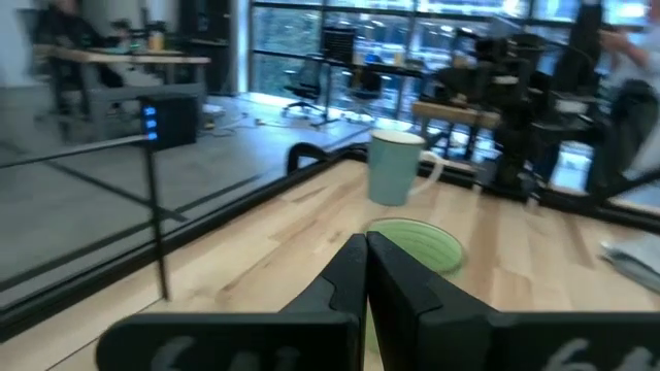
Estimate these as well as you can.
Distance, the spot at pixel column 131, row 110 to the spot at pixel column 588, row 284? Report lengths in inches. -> 142in.
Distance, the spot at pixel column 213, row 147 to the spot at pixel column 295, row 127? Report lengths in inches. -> 49in.
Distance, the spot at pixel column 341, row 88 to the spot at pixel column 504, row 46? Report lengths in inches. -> 147in.
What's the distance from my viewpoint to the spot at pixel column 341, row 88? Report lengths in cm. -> 413cm.
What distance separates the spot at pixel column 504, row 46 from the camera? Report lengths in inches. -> 22in.
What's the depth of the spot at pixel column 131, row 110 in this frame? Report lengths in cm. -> 312cm.
